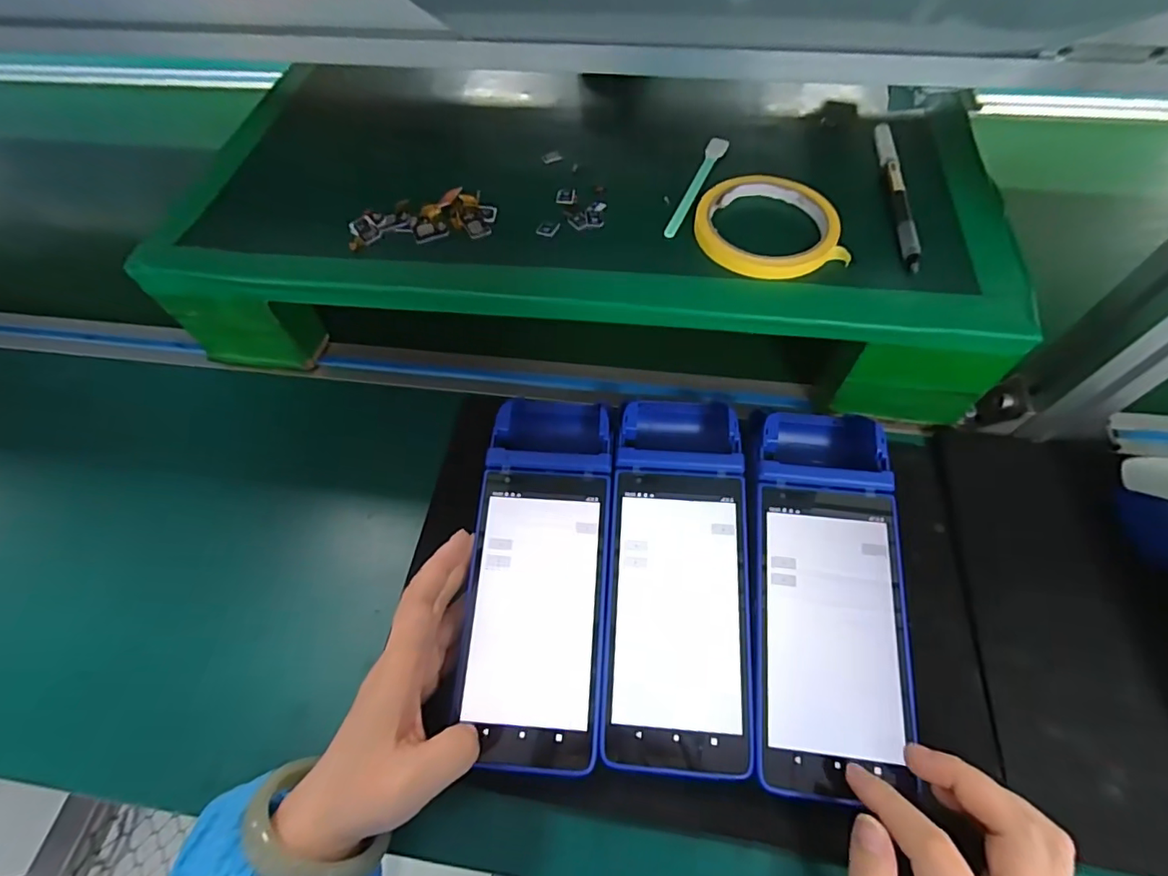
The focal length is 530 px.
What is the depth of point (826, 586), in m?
0.29
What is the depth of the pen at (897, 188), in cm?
36.7
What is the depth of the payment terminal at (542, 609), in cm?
32.3
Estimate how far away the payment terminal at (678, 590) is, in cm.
31.8
